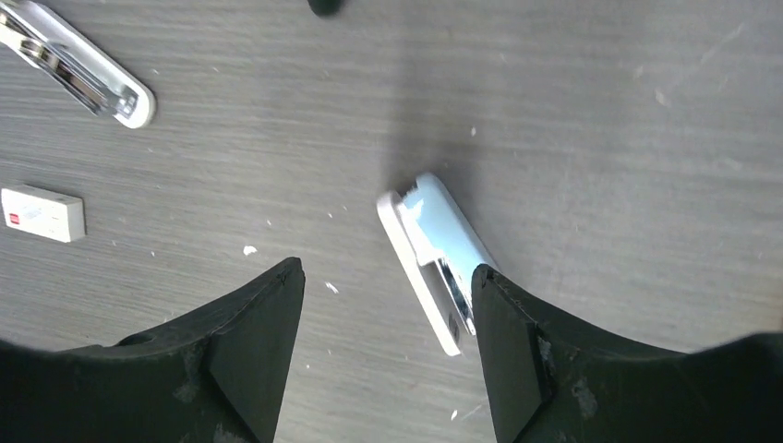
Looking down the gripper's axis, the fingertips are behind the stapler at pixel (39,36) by 16.3 cm.
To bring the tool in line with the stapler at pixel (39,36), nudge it left.
